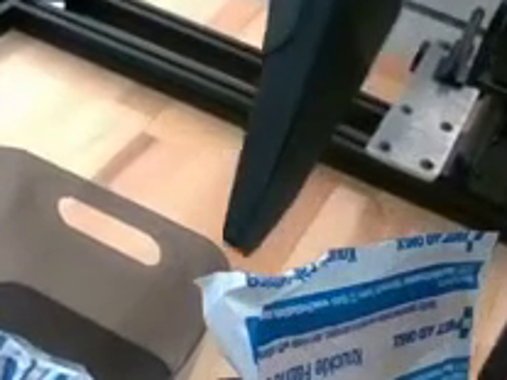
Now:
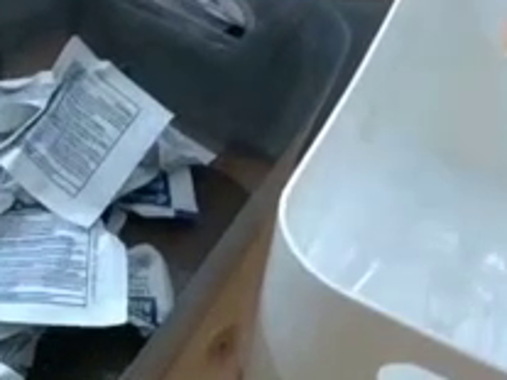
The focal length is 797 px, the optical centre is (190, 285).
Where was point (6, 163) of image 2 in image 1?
out of view
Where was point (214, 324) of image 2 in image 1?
out of view
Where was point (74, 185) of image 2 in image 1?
out of view
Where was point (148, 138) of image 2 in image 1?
out of view
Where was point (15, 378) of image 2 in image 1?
out of view
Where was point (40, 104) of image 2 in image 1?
out of view
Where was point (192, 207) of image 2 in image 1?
out of view
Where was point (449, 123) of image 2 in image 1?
out of view
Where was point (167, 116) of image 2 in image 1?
out of view
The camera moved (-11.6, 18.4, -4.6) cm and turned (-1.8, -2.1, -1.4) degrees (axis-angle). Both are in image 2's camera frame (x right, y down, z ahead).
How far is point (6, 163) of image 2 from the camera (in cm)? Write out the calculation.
In image 1: out of view, so can't triangulate
Depth ≈ 24.4 cm
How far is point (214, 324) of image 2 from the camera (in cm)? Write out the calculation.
In image 1: out of view, so can't triangulate
Depth ≈ 27.8 cm
